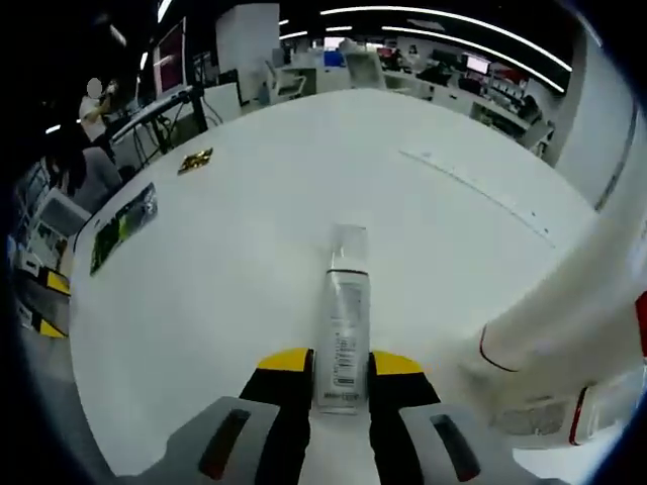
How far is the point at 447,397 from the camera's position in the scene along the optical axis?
0.10 metres

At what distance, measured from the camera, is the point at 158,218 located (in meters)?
0.20

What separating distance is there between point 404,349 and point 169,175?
41.6 centimetres

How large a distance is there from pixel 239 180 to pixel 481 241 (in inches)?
11.50

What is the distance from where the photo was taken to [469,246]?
182 mm

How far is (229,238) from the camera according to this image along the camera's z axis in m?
0.18

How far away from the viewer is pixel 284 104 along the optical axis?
1.612 ft

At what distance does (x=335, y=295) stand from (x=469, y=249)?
14.7 cm

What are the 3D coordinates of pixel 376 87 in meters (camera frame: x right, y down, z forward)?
(0.301, -1.278, 1.258)

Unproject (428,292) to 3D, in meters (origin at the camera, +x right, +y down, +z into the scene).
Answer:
(0.070, 0.030, 0.152)

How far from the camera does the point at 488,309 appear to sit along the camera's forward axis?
0.14 meters

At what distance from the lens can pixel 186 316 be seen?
0.13 meters

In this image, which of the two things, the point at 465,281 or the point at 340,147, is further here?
the point at 340,147

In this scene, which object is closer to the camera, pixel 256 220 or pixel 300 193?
pixel 256 220

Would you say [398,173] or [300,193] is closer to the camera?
[300,193]

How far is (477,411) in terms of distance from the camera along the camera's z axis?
0.09m

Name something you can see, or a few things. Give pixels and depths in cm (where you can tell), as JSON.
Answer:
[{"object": "slim clear bottle", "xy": [343, 322]}, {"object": "fat white tube", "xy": [550, 309]}, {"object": "white table", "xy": [253, 263], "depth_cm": 16.5}, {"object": "person", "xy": [96, 106]}]

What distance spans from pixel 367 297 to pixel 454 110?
212.0 centimetres
